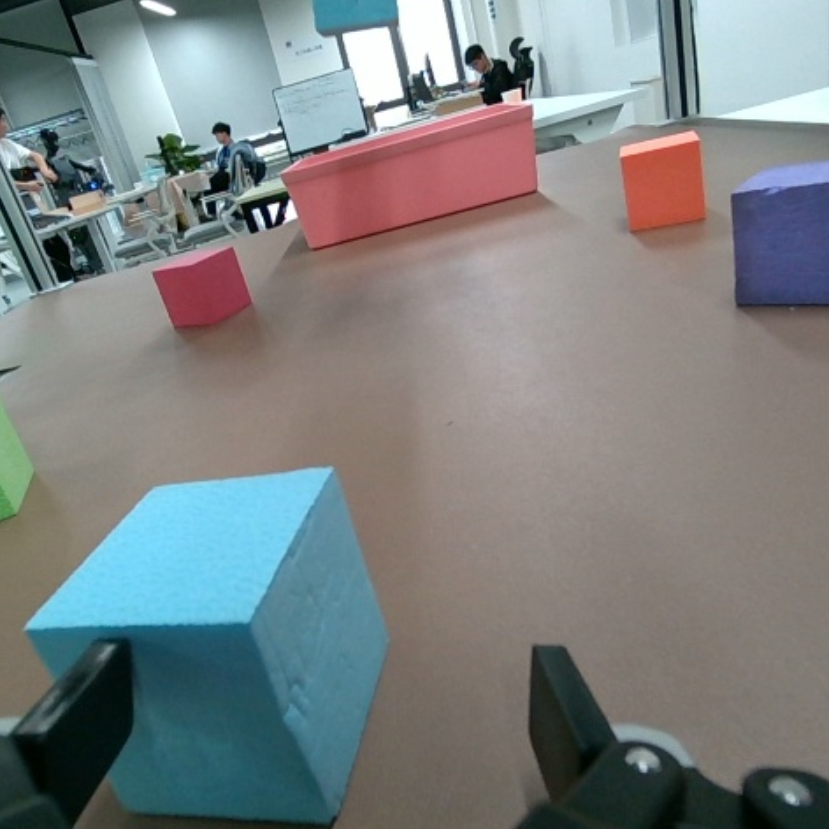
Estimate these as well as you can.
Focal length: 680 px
Is the gap between the fingertips and the blue block at (234, 587) smaller than 3 inches? Reply YES or NO. YES.
